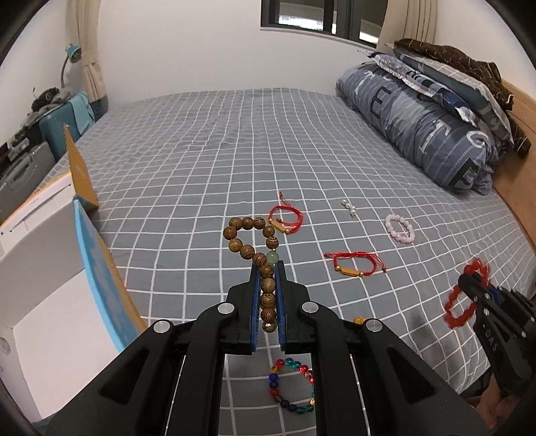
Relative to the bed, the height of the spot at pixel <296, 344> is 0.170 m.
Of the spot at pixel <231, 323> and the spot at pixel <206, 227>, the spot at pixel <231, 323> is higher.
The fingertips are 0.127 m off the bed.
